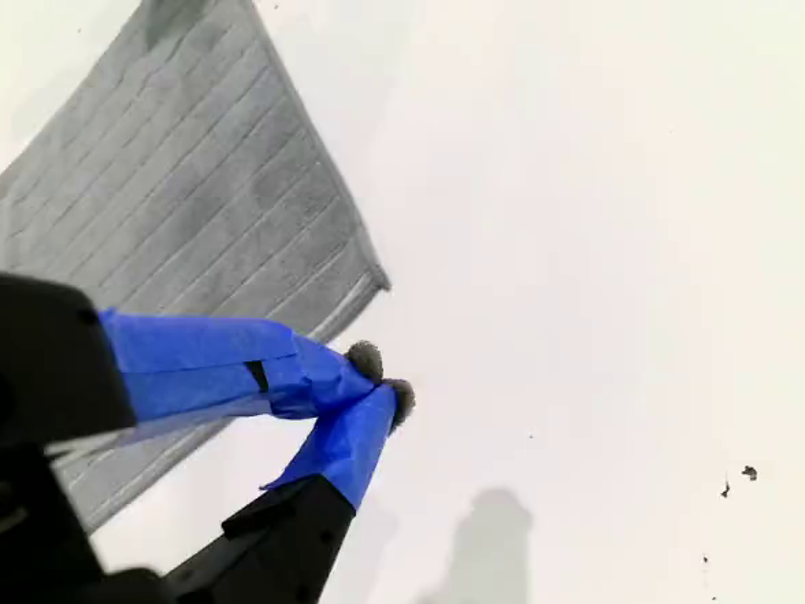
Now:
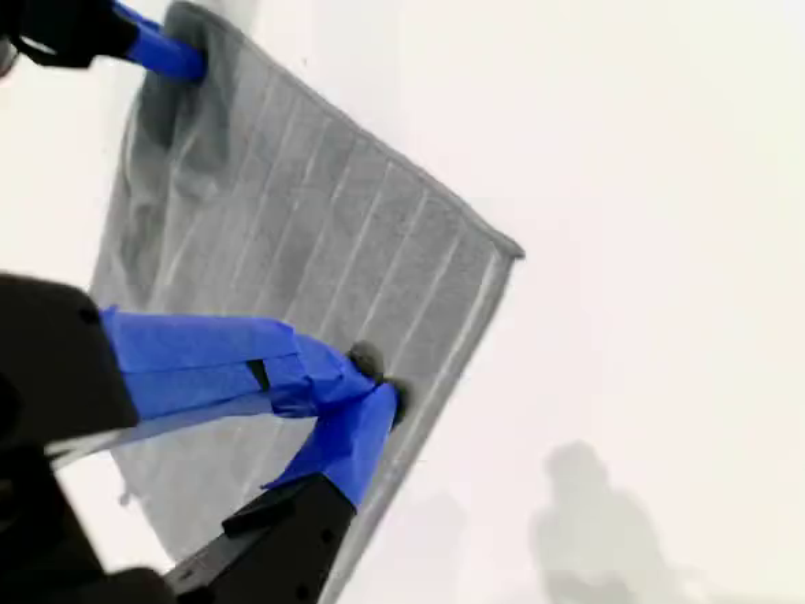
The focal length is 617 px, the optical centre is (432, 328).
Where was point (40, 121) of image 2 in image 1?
out of view
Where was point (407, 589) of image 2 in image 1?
[197, 488]
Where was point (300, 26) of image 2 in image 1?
out of view
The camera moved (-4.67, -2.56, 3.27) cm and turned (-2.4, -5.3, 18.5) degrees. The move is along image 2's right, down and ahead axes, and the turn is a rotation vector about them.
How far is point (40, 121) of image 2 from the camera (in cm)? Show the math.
In image 1: out of view, so can't triangulate
Depth ≈ 65.2 cm
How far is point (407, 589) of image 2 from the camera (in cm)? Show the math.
In image 1: (197, 488)
Lens distortion: small
Corrected for the turn = (197, 488) rotated by (2.4, 5.3, -18.5) degrees = (317, 512)
Shift in x = 317 − 407 = -90 px
Pixels from centre = 317 − 432 = -115 px
Depth = (focal length × move right − pixels from centre × move ahead) ÷ shift = (617 × (-4.67) − (-115) × 3.27) ÷ (-90) = (-2881.39 − (-376.05)) ÷ (-90) = -2505.34 ÷ (-90) = 27.8 cm
